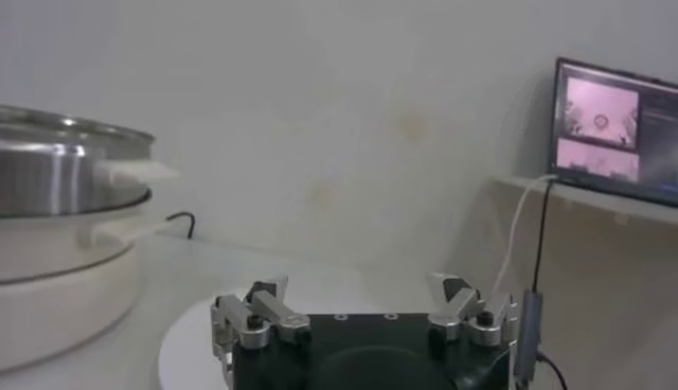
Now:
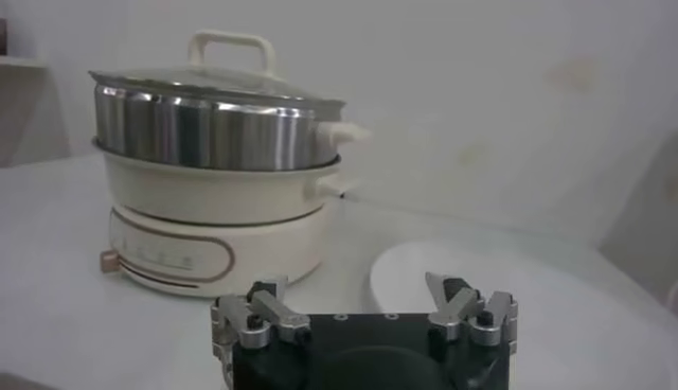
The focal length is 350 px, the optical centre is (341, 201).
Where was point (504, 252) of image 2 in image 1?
[346, 294]
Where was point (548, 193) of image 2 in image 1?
[392, 234]
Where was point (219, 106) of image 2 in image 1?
out of view
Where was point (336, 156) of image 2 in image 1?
[144, 196]
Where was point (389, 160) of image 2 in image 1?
[243, 199]
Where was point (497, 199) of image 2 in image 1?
[348, 240]
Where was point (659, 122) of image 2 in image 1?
[475, 174]
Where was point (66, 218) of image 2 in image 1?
out of view
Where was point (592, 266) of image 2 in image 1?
[424, 303]
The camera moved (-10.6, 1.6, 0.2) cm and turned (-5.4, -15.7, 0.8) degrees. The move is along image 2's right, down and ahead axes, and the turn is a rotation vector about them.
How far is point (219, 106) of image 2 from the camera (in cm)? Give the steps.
In image 1: out of view, so can't triangulate
Depth by eye ≈ 31.9 cm
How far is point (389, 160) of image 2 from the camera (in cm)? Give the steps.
In image 1: (243, 199)
Lens distortion: small
Without the rotation = (243, 199) rotated by (5.4, 15.7, -0.8) degrees = (341, 167)
Shift in x = 341 − 389 = -48 px
Pixels from centre = 341 − 341 = 0 px
Depth = (focal length × move right − pixels from centre × move ahead) / shift = (350 × (-10.6) − 0 × 0.2) / (-48) = (-3710 − 0) / (-48) = -3710 / (-48) = 77.3 cm
